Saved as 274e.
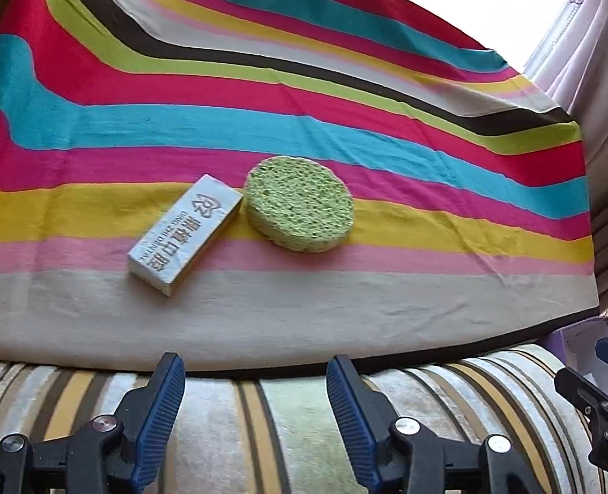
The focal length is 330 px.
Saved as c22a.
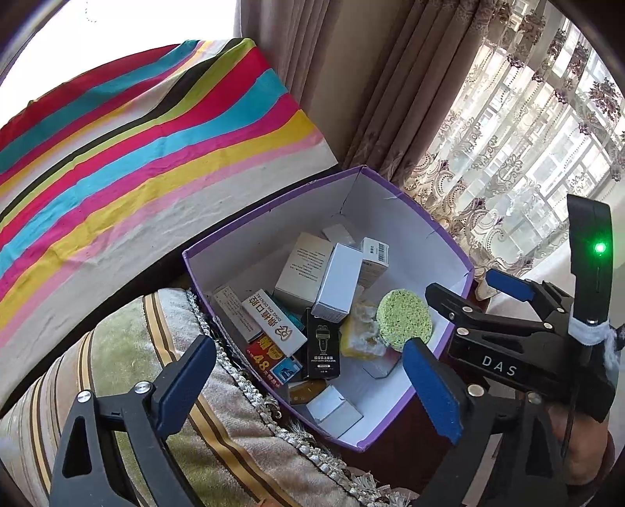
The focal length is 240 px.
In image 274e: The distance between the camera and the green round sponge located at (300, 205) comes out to 21.9 centimeters.
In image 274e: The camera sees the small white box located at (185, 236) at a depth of 17.3 centimeters.
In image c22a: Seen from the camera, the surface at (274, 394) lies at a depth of 16.2 centimeters.
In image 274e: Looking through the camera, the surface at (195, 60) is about 32.7 centimeters away.
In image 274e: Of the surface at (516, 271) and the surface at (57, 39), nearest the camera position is the surface at (57, 39).
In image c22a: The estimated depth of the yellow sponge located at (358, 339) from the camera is 25.3 centimeters.
